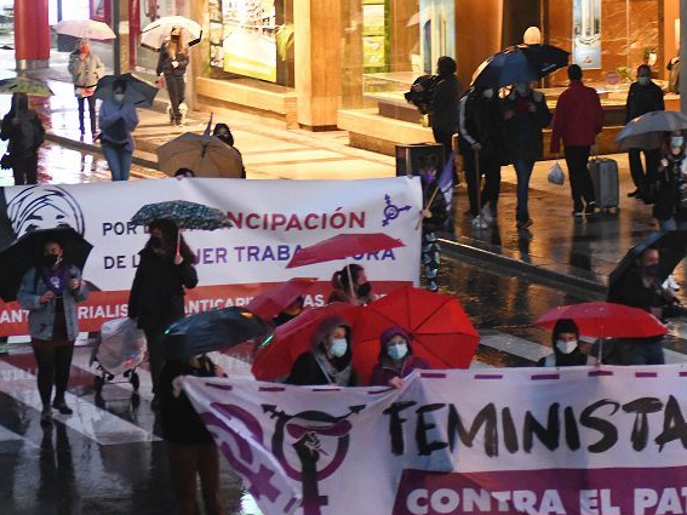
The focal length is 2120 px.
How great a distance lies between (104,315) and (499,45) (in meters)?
13.2

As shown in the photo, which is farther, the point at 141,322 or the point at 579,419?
the point at 141,322

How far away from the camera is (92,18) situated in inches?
1879

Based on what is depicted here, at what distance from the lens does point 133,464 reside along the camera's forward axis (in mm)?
14694

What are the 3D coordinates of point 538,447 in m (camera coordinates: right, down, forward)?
(1.15, 1.13, 12.54)

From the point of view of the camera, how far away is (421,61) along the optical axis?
31179mm

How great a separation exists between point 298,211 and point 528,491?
7.06 meters

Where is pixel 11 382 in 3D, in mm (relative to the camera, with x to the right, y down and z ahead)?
(-2698, 1014, 17355)

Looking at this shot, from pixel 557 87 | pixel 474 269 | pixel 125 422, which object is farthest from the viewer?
pixel 557 87

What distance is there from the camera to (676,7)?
31960mm

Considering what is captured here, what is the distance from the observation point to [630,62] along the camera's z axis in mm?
31902

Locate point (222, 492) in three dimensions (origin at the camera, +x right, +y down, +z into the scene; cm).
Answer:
(-80, 155, 1408)

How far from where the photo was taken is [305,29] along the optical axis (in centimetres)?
3293

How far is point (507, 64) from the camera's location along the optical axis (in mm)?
24028

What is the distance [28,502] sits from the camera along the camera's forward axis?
1382cm

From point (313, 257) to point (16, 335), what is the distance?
4409 mm

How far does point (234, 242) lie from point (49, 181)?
10.1 meters

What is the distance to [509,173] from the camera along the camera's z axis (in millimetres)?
29321

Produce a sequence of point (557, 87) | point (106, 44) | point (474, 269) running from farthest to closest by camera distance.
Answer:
point (106, 44) > point (557, 87) > point (474, 269)

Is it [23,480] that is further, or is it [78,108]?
[78,108]

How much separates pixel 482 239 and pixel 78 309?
6.53 meters

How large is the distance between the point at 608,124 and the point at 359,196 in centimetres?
1187

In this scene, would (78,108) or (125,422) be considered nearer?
(125,422)
